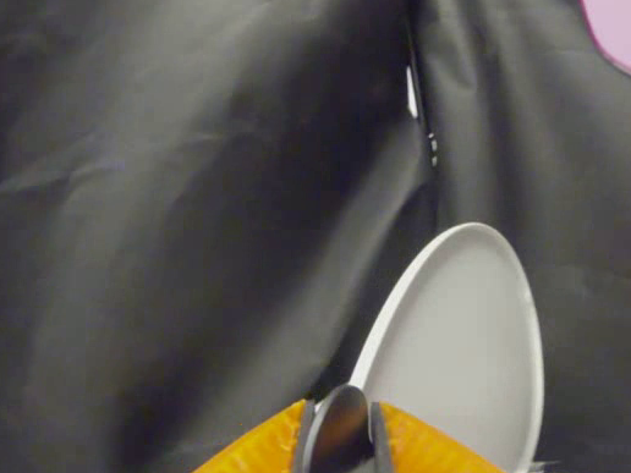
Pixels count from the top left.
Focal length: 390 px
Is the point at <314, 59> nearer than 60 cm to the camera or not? yes
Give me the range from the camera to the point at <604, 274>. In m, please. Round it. 0.46 m
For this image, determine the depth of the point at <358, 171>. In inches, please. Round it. 18 in
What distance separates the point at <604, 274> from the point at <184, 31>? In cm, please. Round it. 67 cm
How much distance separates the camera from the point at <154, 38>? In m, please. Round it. 0.35 m
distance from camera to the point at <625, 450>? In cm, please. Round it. 43 cm
